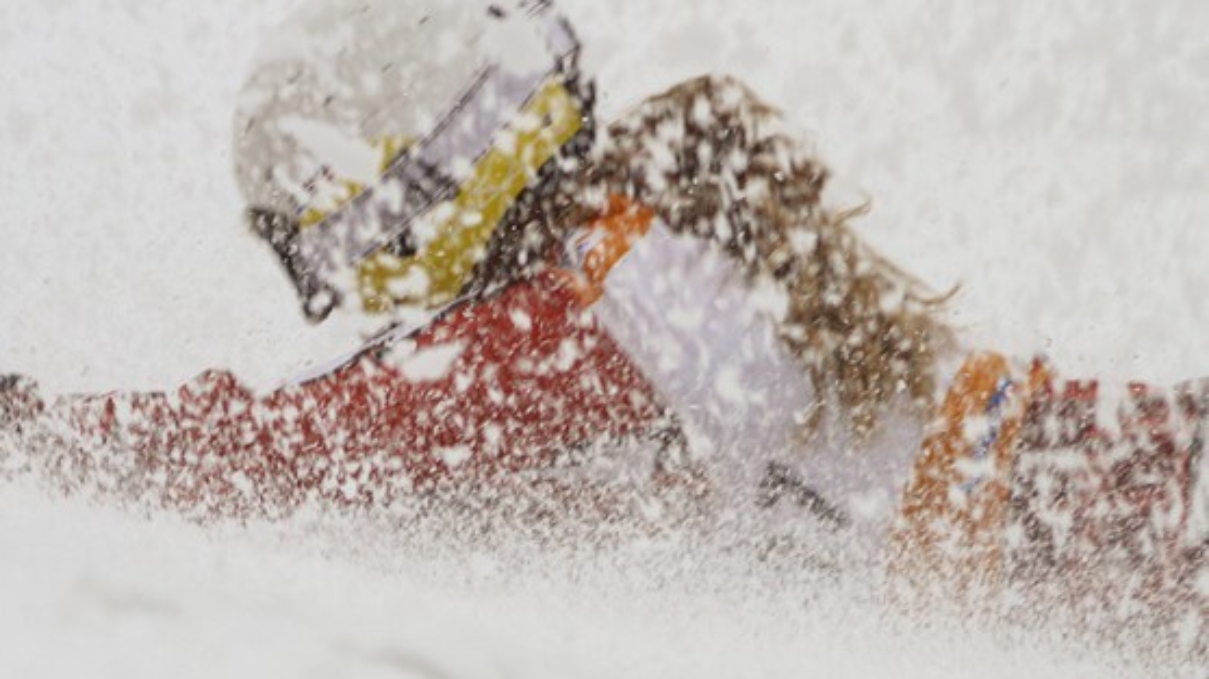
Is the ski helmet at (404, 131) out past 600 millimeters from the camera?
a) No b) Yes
b
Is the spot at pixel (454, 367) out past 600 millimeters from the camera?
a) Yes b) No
a
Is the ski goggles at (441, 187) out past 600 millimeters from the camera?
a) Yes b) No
a
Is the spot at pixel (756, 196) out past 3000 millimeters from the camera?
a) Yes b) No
b
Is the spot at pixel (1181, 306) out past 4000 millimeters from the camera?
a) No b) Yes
a
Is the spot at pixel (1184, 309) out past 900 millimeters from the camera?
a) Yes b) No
a
